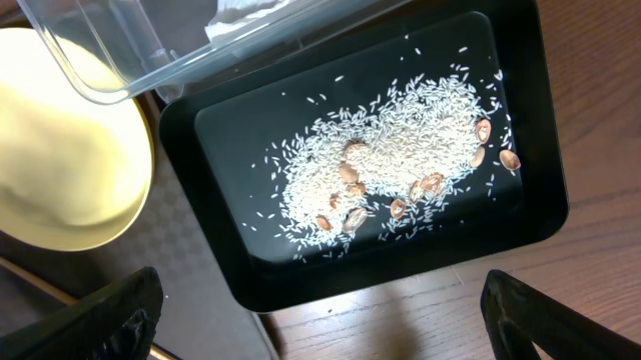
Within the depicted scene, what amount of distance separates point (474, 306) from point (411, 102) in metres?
0.206

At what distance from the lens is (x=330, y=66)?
25.7 cm

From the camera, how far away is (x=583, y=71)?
0.251 metres

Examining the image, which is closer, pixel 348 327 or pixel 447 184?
pixel 447 184

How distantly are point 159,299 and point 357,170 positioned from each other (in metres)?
0.200

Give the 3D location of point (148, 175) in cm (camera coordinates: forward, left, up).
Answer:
(27.9, 14.6, 0.3)

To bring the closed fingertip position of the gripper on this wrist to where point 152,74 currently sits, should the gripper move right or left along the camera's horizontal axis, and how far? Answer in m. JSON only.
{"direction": "left", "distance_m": 0.086}

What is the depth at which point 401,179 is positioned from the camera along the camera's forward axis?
276mm

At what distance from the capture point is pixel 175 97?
0.264 meters

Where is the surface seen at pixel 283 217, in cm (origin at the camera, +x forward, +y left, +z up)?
(29.4, 3.0, -3.5)

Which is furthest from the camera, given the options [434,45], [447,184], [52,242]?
[52,242]

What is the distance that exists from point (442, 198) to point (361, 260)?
9.1cm

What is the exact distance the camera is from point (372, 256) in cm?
29.6

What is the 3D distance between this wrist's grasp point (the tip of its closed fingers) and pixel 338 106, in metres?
0.195

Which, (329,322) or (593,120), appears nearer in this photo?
(593,120)

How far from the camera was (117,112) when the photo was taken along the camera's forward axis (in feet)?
0.897

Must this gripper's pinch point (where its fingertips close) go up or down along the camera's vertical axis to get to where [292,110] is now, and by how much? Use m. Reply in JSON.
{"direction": "up", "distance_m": 0.091}

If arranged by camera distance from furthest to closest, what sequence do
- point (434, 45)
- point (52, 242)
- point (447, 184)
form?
point (52, 242), point (447, 184), point (434, 45)

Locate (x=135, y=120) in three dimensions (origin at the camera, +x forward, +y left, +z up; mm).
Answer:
(272, 153, 49)

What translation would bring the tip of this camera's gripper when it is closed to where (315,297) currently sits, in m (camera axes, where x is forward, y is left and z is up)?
(0.188, 0.001, -0.069)

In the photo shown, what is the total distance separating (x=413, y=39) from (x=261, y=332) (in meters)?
0.305

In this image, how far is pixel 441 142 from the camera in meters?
0.266

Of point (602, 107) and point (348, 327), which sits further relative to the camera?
point (348, 327)

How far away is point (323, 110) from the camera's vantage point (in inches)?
10.48

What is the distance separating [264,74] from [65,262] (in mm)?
274

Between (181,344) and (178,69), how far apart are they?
0.296 meters

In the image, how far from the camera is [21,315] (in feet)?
1.115
